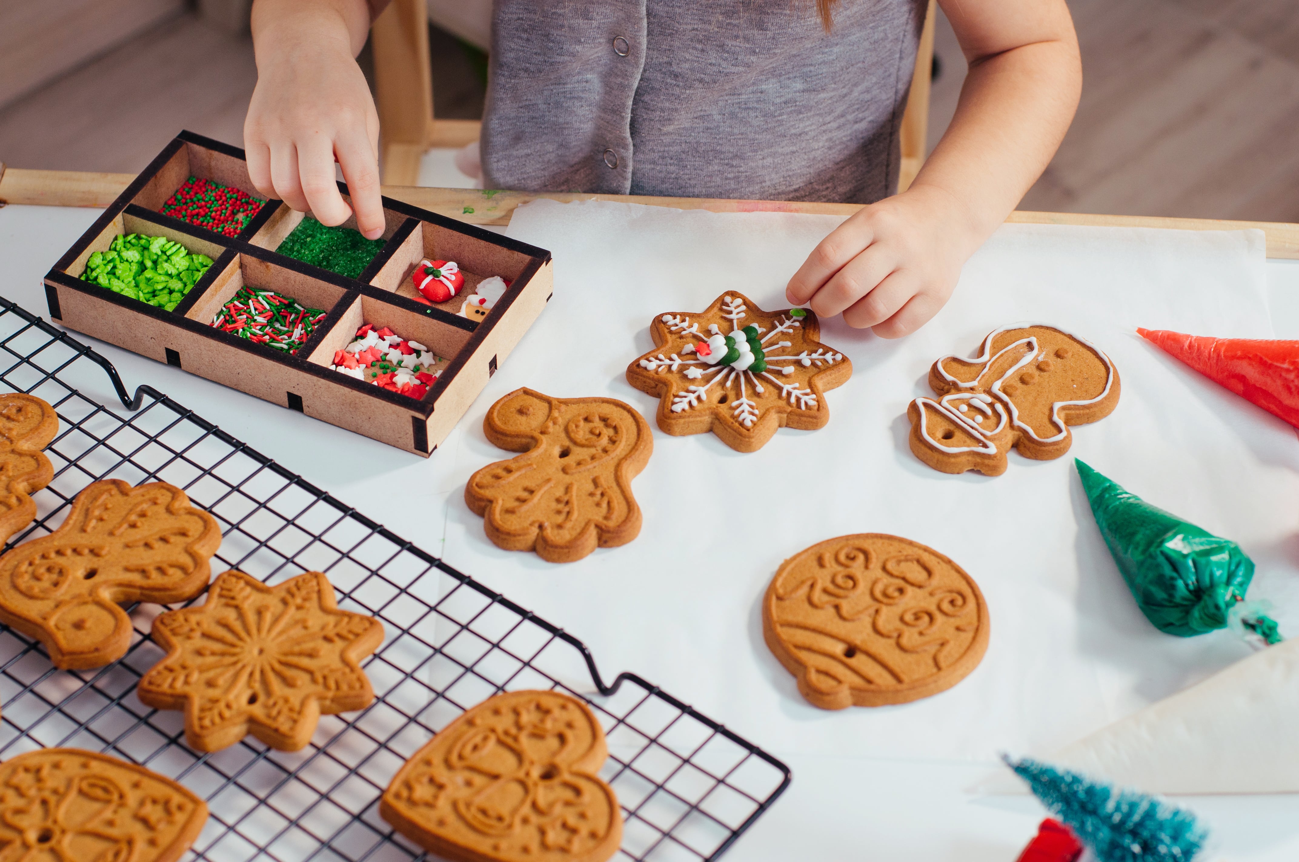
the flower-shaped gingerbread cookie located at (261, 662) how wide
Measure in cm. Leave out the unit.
8.0

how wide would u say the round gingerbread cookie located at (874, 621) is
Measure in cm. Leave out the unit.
7.7

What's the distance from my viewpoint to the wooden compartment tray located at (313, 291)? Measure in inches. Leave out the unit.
26.6

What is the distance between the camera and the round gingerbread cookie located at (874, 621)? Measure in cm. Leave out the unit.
58.5

